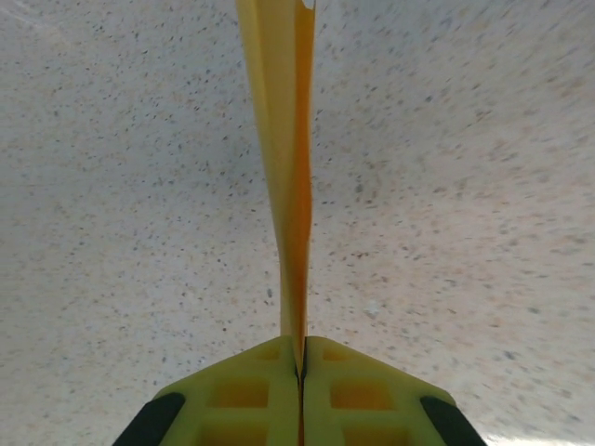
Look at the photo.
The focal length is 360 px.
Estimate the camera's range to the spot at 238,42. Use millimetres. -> 242 millimetres
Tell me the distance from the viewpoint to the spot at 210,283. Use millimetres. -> 243 millimetres
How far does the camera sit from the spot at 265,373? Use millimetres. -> 71 millimetres
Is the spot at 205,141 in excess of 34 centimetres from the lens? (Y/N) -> N
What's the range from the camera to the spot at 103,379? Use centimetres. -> 27.0 centimetres
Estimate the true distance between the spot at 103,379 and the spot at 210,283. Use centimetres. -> 12.0 centimetres
